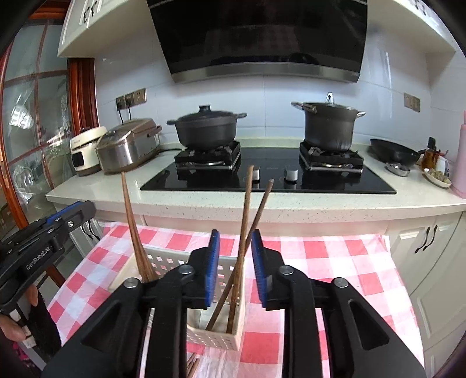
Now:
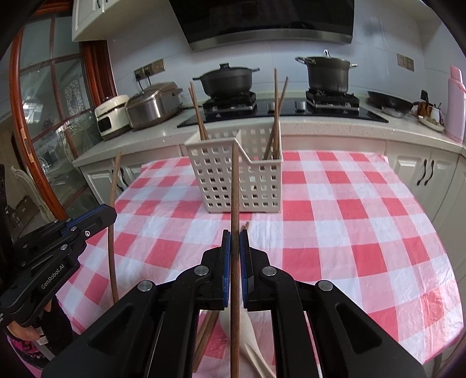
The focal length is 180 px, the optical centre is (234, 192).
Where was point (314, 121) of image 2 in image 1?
[306, 207]
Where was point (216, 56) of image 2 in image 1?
[203, 91]
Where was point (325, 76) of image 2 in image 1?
[326, 130]
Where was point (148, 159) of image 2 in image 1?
[112, 217]
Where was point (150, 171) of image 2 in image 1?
[110, 240]
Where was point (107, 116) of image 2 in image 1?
[80, 151]
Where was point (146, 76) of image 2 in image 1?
[127, 106]
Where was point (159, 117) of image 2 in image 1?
[130, 163]
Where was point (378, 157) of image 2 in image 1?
[379, 243]
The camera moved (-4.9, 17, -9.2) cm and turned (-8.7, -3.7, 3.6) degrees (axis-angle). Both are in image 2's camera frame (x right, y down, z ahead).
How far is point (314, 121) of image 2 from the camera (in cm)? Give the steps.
In image 1: (306, 207)
Lens distortion: too large to triangulate
Estimated depth ~ 45.6 cm
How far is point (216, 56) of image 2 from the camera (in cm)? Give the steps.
In image 1: (203, 91)
Lens distortion: too large to triangulate
Estimated depth ~ 84.3 cm
